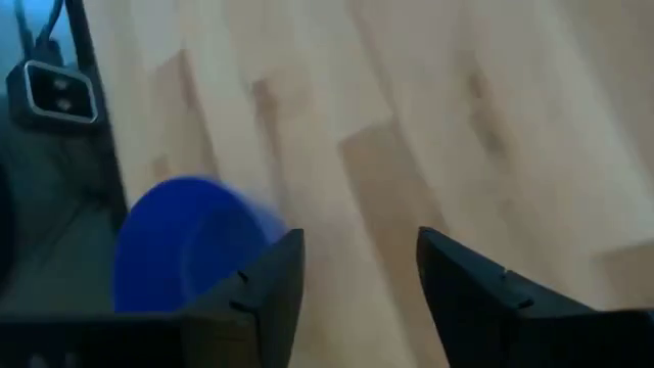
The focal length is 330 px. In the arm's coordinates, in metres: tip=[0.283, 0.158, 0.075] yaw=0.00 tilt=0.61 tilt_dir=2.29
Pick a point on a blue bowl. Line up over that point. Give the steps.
Blue bowl: pixel (196, 231)
Spot straight below the gripper: (416, 230)
Offset right in the picture ~ -0.148 m
Offset up in the picture ~ -0.004 m
Picture right, in the arm's axes = (cos(yaw), sin(yaw)) = (cos(0.00), sin(0.00)) = (1.000, 0.000)
Picture up, in the arm's axes = (-sin(yaw), cos(yaw)) = (0.000, 1.000)
Move = offset right * picture right + offset up * picture up = -0.148 * (1.000, 0.000) + (-0.004) * (0.000, 1.000) = (-0.148, -0.004) m
New position = tip + move = (0.283, 0.158) + (-0.148, -0.004) = (0.135, 0.154) m
Distance to move = sqrt((-0.148)**2 + (-0.004)**2) = 0.148 m
Lined up to begin with (within 0.02 m)? 0.148 >= 0.02, so no
